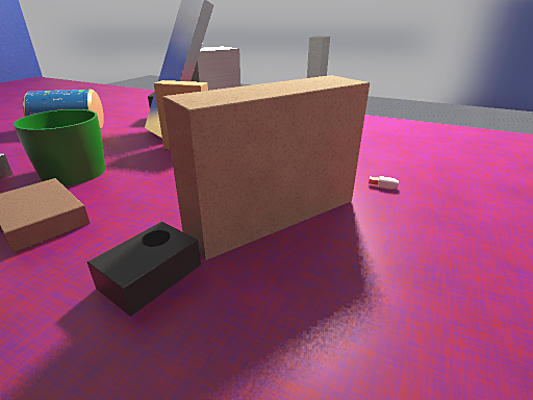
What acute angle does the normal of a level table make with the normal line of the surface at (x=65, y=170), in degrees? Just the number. 83
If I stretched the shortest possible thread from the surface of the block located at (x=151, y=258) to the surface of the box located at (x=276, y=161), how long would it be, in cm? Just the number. 0.6
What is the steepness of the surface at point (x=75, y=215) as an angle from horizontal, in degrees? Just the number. 89
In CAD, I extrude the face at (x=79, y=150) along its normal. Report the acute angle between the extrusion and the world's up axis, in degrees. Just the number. 85
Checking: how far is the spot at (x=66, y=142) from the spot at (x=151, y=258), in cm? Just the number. 23.6
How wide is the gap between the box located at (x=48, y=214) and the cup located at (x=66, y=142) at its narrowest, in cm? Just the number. 2.1
